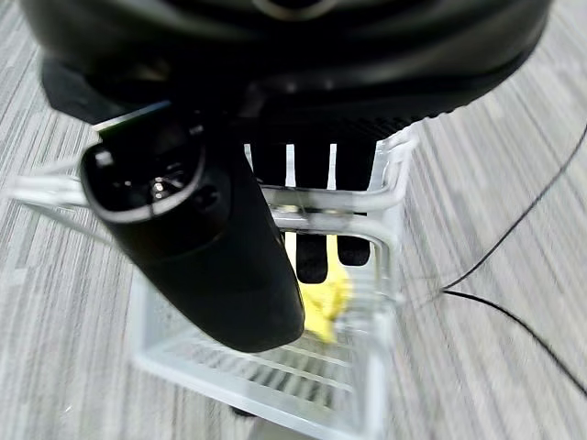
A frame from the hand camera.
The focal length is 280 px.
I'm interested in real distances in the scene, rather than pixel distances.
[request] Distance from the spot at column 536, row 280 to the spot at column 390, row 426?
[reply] 43.9 centimeters
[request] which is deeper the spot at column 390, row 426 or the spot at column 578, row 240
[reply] The spot at column 578, row 240
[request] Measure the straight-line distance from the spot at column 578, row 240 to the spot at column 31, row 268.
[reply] 133.9 centimeters
